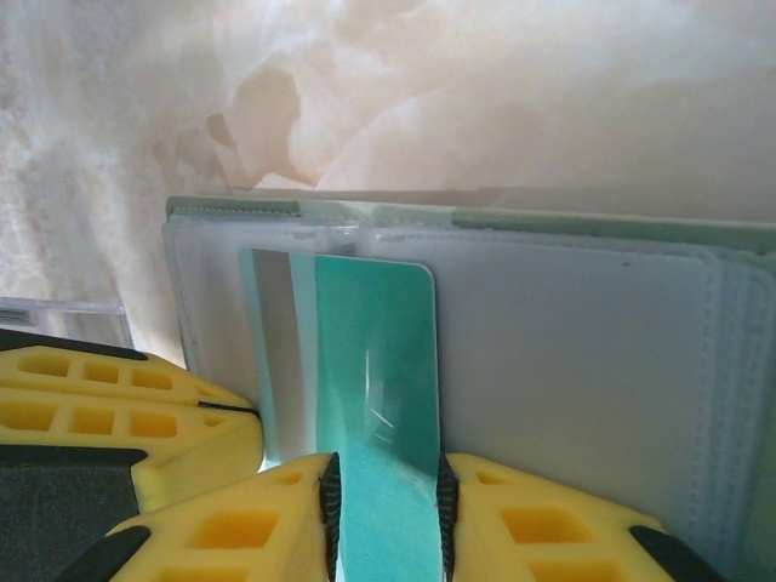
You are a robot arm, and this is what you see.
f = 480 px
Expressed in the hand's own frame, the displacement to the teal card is 0.010m to the left, 0.023m up and 0.018m forward.
